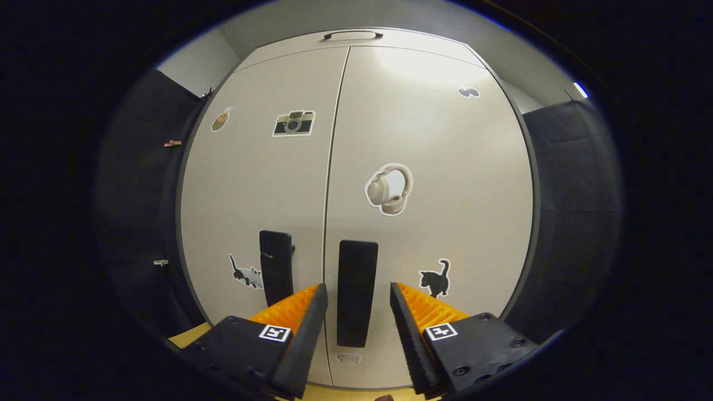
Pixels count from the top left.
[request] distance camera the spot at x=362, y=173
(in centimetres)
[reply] 18.0
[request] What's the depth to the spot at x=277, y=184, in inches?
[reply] 7.3
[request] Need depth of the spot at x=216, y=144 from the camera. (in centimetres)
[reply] 19.8
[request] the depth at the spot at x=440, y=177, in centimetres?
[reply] 17.5
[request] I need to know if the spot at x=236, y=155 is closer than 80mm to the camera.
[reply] No.
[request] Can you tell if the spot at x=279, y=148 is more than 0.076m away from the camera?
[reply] Yes.
